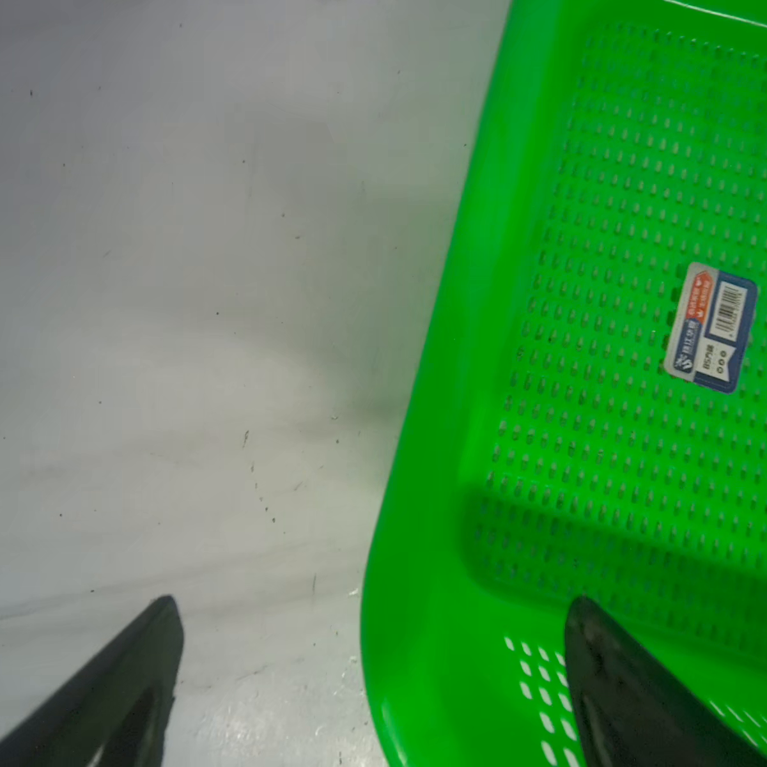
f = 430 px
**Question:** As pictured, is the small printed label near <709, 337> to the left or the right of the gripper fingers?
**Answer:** Right

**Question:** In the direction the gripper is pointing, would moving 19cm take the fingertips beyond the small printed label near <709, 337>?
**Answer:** Yes

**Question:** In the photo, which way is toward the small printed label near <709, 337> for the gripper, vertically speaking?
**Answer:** Up

